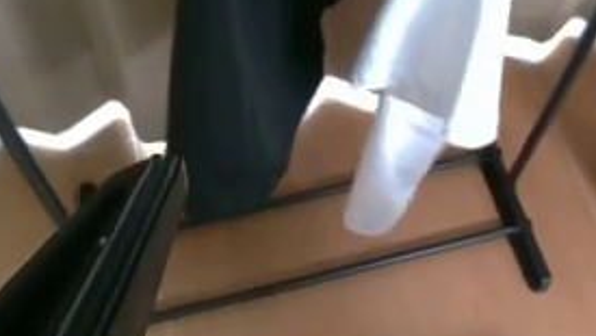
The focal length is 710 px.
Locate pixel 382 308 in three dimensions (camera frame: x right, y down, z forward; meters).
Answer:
(0.154, 0.250, 1.229)

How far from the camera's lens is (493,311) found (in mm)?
1223

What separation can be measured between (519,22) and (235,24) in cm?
105.1

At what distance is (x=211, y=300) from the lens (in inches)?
48.35

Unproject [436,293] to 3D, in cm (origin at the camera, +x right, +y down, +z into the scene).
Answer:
(25.4, 22.7, 124.2)

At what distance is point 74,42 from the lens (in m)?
1.097

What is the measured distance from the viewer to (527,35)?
141.1cm

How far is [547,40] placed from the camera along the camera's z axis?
56.29 inches

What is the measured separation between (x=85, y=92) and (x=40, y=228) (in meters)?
0.253

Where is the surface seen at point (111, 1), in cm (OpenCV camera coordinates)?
(-25.5, -23.3, 103.6)

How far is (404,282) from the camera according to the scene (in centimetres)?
125.3

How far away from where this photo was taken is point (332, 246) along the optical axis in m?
1.290

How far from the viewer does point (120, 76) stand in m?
1.186

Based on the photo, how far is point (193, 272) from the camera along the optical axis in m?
1.263
